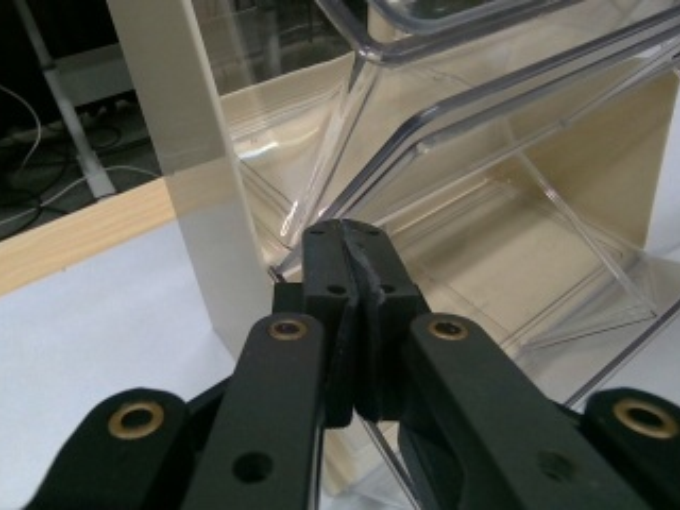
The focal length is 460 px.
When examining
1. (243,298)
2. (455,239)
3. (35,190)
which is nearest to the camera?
(243,298)

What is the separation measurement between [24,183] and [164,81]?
2058 millimetres

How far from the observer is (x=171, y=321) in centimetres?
29.5

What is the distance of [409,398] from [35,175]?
2.199 m

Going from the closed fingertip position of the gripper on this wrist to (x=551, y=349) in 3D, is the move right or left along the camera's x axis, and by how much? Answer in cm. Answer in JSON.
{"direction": "right", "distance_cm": 11.8}

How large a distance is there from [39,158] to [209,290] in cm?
213.9

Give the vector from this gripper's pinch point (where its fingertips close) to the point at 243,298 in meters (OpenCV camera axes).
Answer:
(-0.043, 0.011, 0.080)

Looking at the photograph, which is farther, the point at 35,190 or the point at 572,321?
the point at 35,190

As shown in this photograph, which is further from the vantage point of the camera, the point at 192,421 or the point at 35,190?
the point at 35,190

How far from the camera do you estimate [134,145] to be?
1.978 m

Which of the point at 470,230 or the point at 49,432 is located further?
the point at 470,230

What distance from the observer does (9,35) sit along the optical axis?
164.4 cm

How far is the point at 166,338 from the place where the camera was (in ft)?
0.936

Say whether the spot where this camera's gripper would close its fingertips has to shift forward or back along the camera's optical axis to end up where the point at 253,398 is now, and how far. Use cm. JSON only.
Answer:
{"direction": "back", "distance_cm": 5.5}

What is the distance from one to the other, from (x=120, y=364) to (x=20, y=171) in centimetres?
204.7

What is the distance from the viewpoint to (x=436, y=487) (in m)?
0.071

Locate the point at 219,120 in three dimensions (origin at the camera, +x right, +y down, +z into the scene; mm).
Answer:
(-34, -39, 129)

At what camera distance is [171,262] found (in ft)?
1.104

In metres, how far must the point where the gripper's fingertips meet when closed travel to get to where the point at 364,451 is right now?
0.143

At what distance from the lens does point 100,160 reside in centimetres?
189.1

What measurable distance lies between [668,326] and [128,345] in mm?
325

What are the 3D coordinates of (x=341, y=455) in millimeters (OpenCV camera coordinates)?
(0, 97, 223)

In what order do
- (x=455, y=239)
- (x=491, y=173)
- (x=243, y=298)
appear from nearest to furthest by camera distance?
1. (x=243, y=298)
2. (x=455, y=239)
3. (x=491, y=173)

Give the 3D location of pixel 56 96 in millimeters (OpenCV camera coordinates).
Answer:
(-1007, -563, 1561)

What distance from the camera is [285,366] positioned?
0.215ft

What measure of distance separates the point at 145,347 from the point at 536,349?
23.3cm

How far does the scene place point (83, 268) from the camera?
33.4cm
